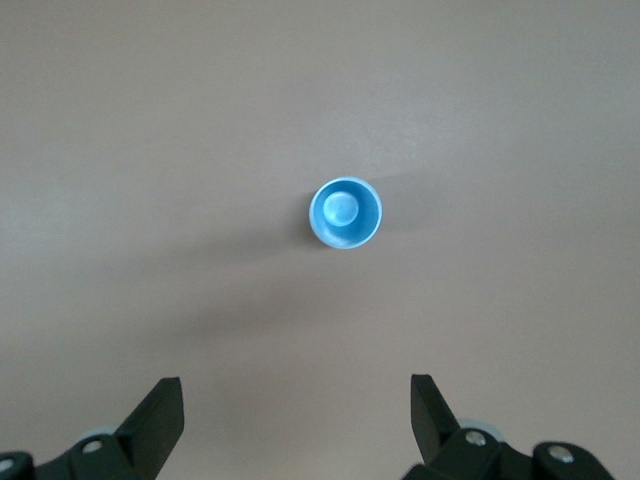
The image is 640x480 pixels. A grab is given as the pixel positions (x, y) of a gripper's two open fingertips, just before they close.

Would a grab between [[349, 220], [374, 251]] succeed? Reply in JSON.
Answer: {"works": true}

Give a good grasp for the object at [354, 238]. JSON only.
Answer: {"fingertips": [[332, 171], [382, 220]]}

